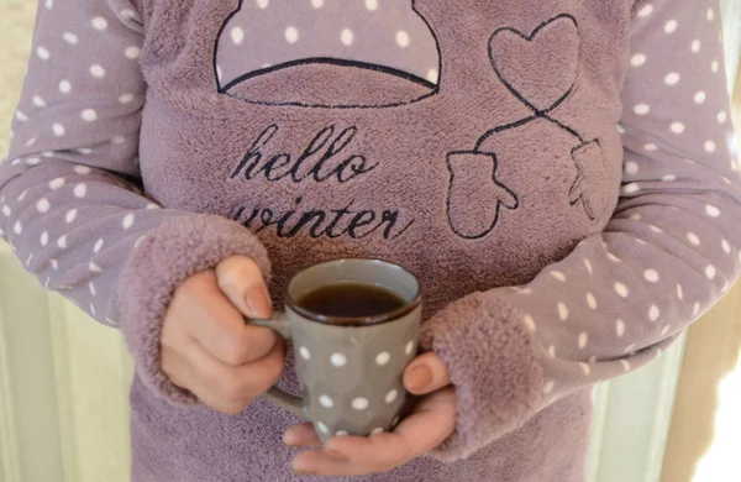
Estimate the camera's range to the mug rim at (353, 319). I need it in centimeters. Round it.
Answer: 69 cm
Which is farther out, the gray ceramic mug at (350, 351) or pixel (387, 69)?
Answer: pixel (387, 69)
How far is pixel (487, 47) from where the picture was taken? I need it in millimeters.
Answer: 850 mm
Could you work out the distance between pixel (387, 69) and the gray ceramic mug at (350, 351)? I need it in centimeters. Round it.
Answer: 23 cm
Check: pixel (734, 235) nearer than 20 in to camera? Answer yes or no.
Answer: no
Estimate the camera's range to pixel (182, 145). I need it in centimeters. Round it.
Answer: 85 cm
